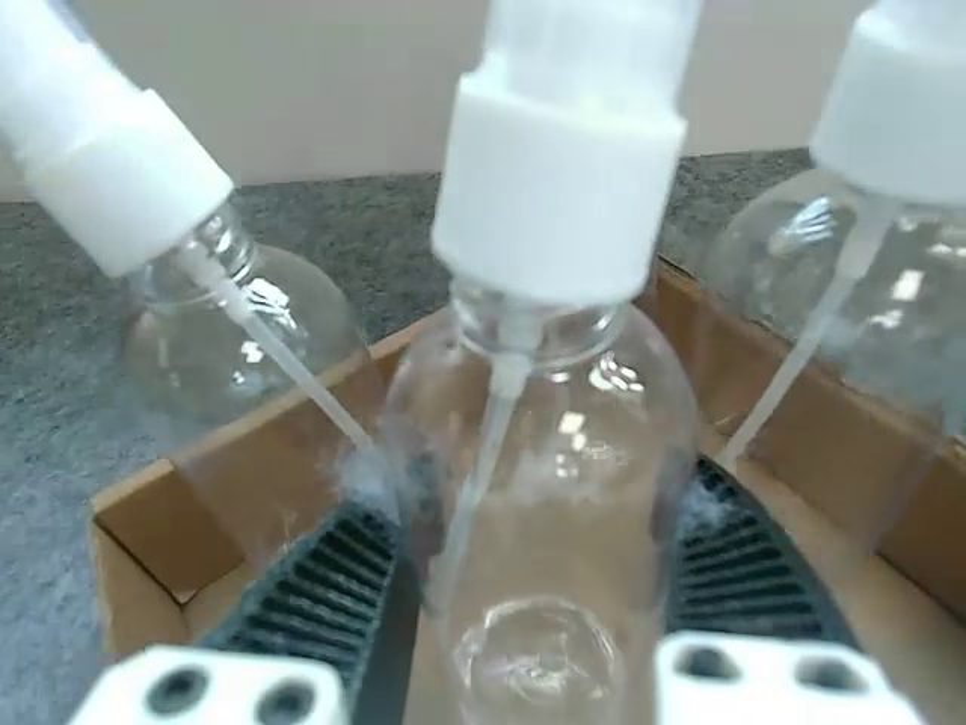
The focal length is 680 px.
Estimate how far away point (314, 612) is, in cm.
8.9
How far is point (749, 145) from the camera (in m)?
0.283
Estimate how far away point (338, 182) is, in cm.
32.8
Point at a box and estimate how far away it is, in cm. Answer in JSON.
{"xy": [172, 573], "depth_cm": 17.1}
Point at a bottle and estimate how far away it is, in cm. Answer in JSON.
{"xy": [545, 401], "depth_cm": 7.7}
